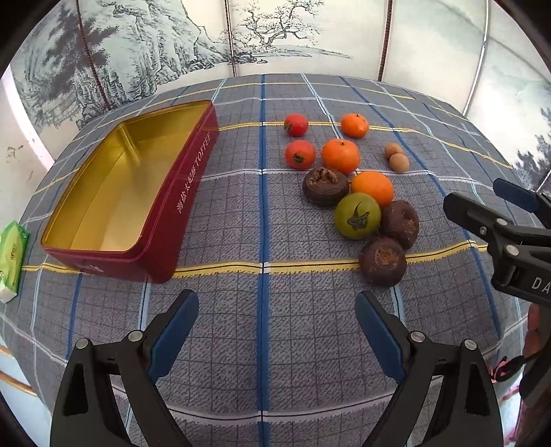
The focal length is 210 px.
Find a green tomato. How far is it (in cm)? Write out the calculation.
Location: (358, 211)
Edge pixels: (344, 197), (370, 234)
Size in pixels = √((370 - 344)² + (234 - 197)²) = 45 px
Physical size ≈ 3.4 cm
Distance = focal length × physical size / size in pixels = 210 × 3.4 / 45 = 15.9 cm
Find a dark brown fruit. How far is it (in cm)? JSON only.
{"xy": [383, 264], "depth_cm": 13.5}
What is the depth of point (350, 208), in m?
0.149
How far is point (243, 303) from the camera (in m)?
0.142
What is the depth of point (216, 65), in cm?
50.3
